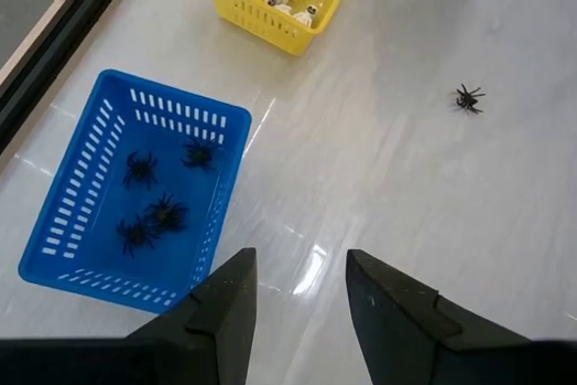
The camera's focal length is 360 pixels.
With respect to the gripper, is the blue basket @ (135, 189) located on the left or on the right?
Left
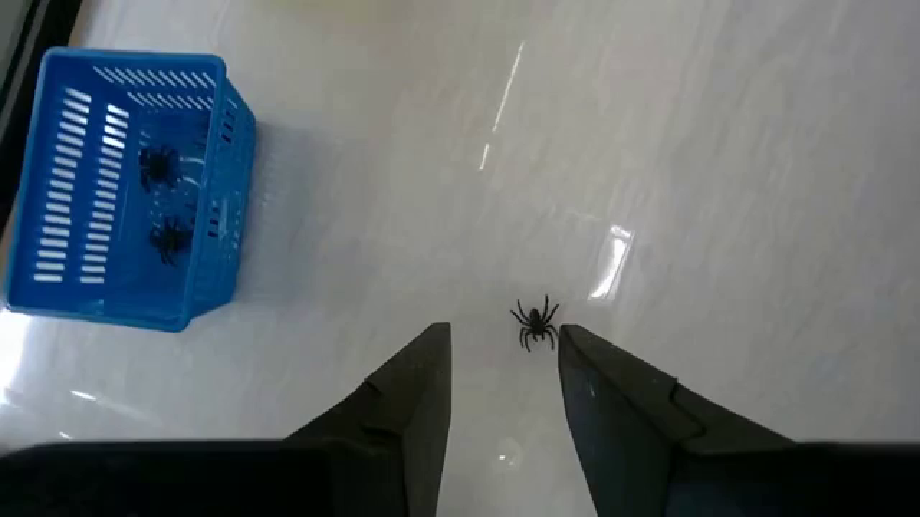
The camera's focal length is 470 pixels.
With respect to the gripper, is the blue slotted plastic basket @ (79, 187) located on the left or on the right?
Left
